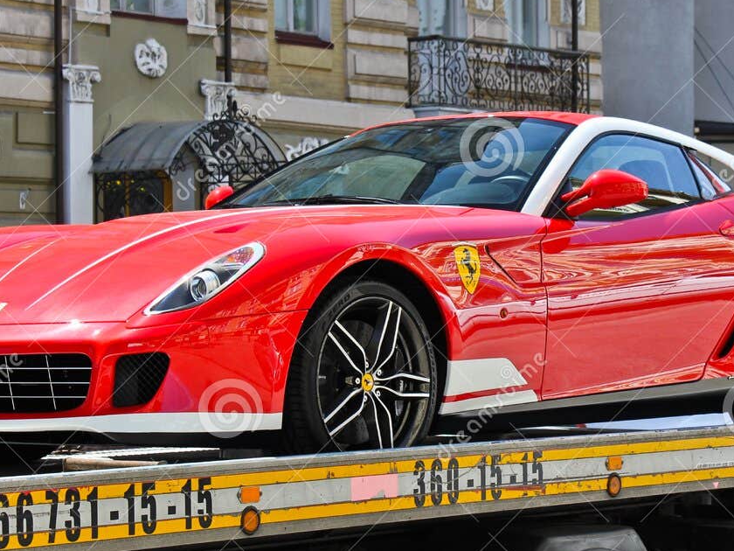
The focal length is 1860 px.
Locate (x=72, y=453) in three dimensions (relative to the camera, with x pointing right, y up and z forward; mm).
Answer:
(-1091, -658, 6876)

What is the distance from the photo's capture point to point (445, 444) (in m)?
6.58

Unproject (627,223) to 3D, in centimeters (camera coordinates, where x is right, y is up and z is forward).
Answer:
(106, 21, 756)

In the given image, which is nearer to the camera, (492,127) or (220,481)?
(220,481)

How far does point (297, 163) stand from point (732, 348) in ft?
6.74

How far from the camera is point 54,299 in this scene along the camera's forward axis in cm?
602

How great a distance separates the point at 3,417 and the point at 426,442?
1634 mm

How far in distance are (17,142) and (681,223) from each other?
1386cm

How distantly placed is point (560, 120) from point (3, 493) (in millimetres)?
3743

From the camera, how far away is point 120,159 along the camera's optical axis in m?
21.0

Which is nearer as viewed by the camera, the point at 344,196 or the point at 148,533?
the point at 148,533

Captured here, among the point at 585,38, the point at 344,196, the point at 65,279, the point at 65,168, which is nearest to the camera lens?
the point at 65,279

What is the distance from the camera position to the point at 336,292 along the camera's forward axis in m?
6.26

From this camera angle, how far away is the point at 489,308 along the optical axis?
6.80 metres

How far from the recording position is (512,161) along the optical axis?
757cm

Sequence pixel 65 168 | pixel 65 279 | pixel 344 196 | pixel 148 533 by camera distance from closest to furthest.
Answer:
1. pixel 148 533
2. pixel 65 279
3. pixel 344 196
4. pixel 65 168

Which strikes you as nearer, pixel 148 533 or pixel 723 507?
pixel 148 533

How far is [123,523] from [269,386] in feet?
3.50

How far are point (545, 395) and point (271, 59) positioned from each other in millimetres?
16806

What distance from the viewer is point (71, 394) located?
230 inches

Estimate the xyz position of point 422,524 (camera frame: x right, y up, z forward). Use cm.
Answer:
(19, -87, 649)

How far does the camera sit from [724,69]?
33.6m

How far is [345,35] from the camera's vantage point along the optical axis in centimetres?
2449
